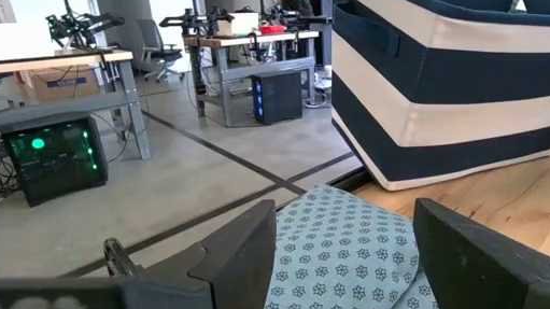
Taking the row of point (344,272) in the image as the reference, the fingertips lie above it.
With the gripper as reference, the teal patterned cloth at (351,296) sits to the right.
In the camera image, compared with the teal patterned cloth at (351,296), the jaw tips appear higher.
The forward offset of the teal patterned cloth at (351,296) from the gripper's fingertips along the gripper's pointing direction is 10.3 cm.
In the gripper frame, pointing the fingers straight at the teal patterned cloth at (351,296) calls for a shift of 1.4 cm right and 12.6 cm down.
